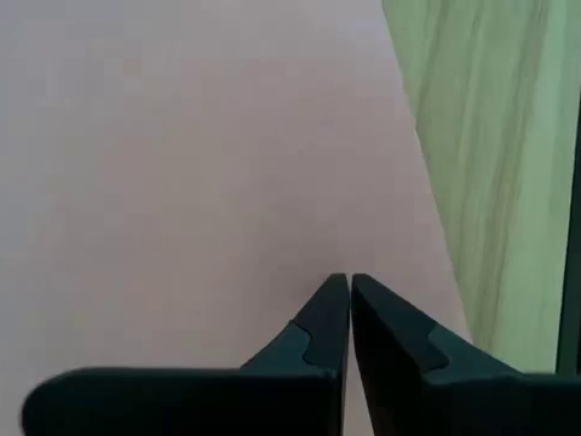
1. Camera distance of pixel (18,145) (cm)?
Depth: 11.0 centimeters.
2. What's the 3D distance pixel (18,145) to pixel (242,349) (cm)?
About 8.5 centimeters, straight-line.
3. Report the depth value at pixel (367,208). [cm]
Approximately 12.0 centimeters.
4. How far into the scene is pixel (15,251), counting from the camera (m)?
Looks like 0.111 meters.
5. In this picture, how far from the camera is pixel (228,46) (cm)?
11.5 centimeters.
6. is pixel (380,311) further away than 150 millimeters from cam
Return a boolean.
false
